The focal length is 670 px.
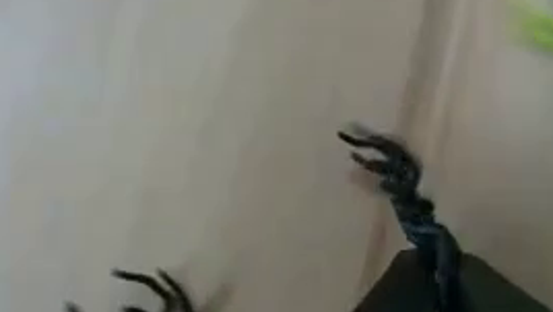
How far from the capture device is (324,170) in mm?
117

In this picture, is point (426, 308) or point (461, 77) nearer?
point (426, 308)

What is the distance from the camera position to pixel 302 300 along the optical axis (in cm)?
11.7

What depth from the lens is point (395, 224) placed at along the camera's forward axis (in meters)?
0.113

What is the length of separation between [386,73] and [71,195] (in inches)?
2.44

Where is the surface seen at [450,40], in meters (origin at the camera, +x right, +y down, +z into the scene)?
(0.030, -0.020, 0.112)

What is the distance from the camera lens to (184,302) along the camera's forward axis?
0.399 ft

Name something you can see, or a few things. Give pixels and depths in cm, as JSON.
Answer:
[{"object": "black spider", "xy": [405, 191], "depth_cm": 11.3}]

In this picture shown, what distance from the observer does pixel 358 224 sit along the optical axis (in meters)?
0.115

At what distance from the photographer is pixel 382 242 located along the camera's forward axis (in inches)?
4.47

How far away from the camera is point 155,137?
0.126 m

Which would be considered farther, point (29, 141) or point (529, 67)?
point (29, 141)

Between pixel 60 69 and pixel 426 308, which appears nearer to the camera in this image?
pixel 426 308

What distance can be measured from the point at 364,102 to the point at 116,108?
0.150 ft

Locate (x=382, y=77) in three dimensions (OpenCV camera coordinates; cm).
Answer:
(1.9, -1.4, 11.5)

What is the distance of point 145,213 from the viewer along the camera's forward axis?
0.125m

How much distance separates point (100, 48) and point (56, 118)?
0.050ft
